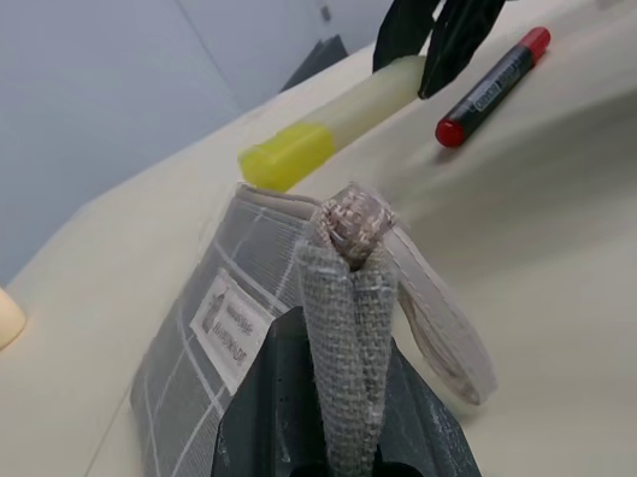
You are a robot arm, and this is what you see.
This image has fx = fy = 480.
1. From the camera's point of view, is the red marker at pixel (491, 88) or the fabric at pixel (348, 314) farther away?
The red marker
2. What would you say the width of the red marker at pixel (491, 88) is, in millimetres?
19 mm
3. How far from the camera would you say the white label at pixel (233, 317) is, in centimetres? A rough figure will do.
16 cm
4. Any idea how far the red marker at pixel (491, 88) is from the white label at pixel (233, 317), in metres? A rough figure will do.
0.23 m
